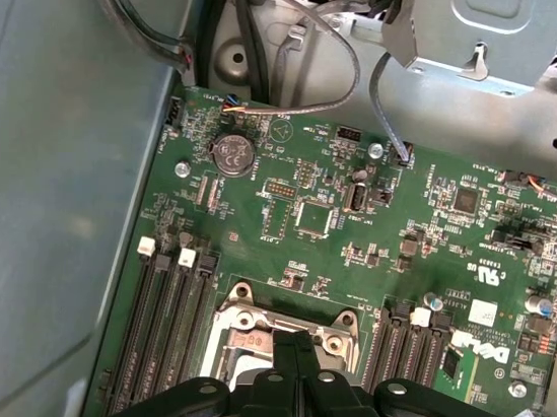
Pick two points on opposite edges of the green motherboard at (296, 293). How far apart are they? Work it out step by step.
True span ≈ 22.6 cm
Edges: (129, 249), (553, 361)
Span in pixels = √((553 - 129)² + (361 - 249)²) = 439 px
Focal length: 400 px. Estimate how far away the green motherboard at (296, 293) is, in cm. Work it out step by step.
Depth = focal length × true span / span in pixels = 400 × 22.6 / 439 = 20.6 cm
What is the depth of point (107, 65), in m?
0.14
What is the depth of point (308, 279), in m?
0.21
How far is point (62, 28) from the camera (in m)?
0.11
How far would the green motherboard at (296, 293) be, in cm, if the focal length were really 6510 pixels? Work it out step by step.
Depth = focal length × true span / span in pixels = 6510 × 22.6 / 439 = 335.1 cm
